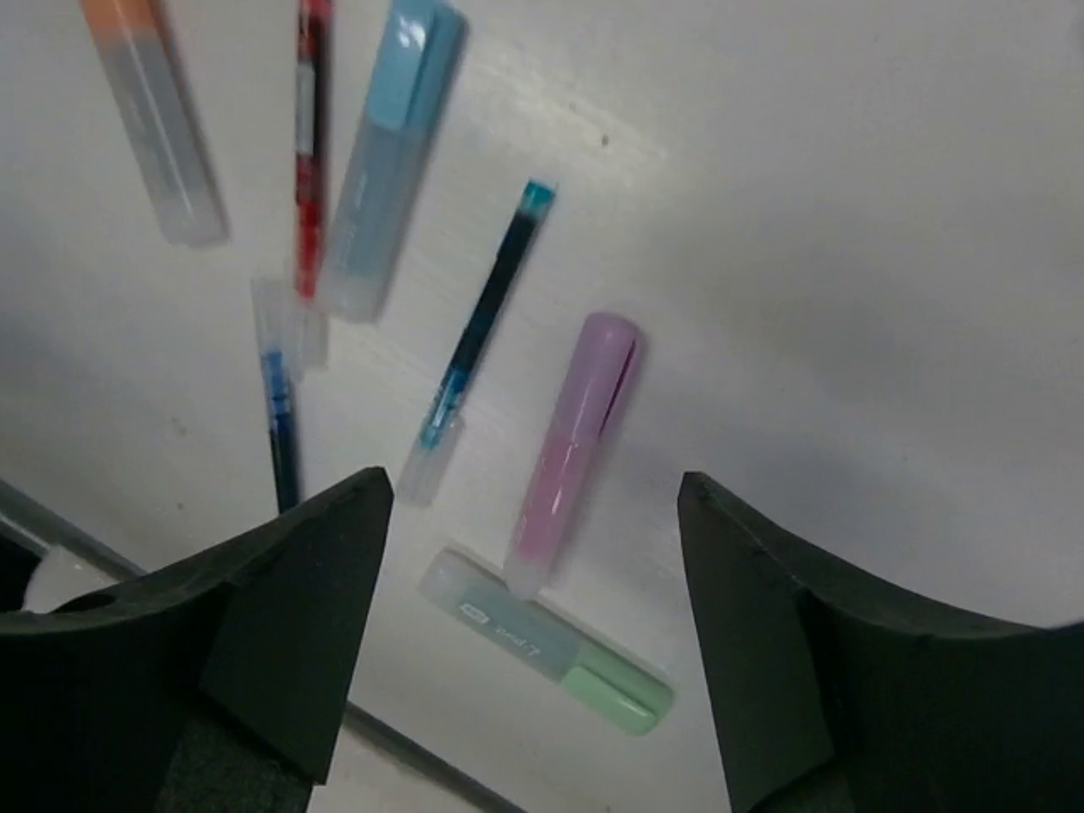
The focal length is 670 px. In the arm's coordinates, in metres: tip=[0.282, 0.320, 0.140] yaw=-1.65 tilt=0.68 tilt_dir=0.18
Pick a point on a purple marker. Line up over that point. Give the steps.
Purple marker: pixel (607, 351)
Going straight down, the gripper lands at: (603, 391)
Error right in the image ≈ 0.002 m
Error up in the image ≈ 0.015 m
Image right, in the arm's axes = (cos(yaw), sin(yaw)) = (cos(-1.65), sin(-1.65)) = (-0.079, -0.997)
Image up, in the arm's axes = (-sin(yaw), cos(yaw)) = (0.997, -0.079)
Move = error right × image right + error up × image up = 0.002 × (-0.079, -0.997) + 0.015 × (0.997, -0.079) = (0.015, -0.003) m
New position = tip + move = (0.282, 0.320) + (0.015, -0.003) = (0.297, 0.317) m
Length of the move = √(0.015² + (-0.003)²) = 0.015 m
Lined up before the move (within 0.02 m)? 0.015 < 0.02, so yes
